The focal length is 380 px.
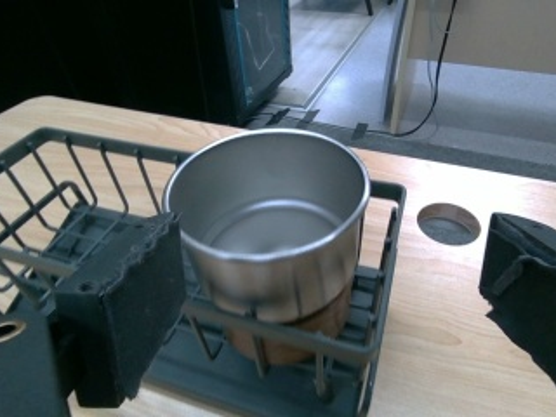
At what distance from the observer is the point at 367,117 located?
1735mm

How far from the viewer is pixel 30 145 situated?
0.241 meters

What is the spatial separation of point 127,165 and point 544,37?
1.427 meters

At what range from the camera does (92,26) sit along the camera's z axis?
1272 mm

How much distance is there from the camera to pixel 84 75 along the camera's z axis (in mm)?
1344

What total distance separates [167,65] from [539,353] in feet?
4.705

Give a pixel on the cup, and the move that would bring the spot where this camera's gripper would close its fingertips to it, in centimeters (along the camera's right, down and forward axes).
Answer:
(270, 231), offset (-2.0, 0.5, 7.8)

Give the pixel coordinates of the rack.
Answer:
(40, 183)

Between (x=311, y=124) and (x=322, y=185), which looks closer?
(x=322, y=185)

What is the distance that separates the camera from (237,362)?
0.209 meters

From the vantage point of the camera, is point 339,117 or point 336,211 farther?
point 339,117

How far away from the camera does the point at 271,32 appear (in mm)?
1742

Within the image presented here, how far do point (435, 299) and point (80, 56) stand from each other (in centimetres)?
143.2

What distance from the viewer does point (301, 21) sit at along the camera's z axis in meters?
2.842

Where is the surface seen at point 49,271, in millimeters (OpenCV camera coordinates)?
(-98, 27, 169)

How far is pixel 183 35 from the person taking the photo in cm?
124.9

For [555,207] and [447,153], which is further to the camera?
[447,153]

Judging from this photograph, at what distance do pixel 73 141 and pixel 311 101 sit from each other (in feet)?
5.700

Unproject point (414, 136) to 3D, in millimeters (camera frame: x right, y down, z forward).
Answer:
(594, -313, 1604)
